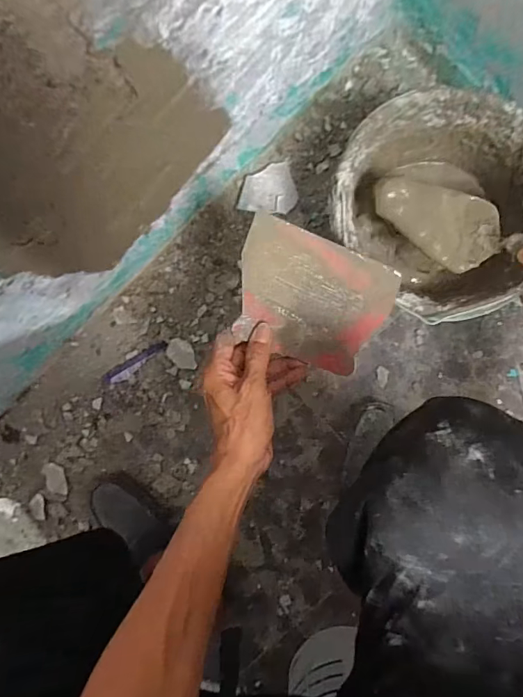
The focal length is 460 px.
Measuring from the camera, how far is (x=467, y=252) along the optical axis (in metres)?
0.531

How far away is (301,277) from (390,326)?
280mm

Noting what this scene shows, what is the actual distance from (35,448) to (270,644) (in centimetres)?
49.0

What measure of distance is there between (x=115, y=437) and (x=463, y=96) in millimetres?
685

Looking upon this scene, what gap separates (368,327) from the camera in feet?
1.647

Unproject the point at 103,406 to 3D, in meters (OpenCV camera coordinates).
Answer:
(-0.252, 0.096, 0.763)

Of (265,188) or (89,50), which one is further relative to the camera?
(265,188)

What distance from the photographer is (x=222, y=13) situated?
1.513ft

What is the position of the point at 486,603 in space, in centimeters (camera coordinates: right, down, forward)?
(12.4, 14.0, 23.9)

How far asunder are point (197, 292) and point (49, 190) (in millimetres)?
303

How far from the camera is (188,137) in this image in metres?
0.577

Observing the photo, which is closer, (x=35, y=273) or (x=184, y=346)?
(x=35, y=273)

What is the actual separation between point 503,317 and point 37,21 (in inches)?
26.15

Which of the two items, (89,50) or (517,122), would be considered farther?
(517,122)

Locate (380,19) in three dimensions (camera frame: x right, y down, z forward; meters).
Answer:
(0.178, -0.485, 0.692)

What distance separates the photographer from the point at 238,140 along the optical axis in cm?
66.5

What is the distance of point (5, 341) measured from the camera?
63.0 centimetres

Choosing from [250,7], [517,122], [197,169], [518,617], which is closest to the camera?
[518,617]

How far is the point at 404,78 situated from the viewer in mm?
743

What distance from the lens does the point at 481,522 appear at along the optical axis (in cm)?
23.1

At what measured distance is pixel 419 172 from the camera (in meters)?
0.635

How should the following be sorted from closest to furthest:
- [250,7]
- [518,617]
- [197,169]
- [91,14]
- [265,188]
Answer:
[518,617]
[91,14]
[250,7]
[197,169]
[265,188]

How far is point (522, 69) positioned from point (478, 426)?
559mm
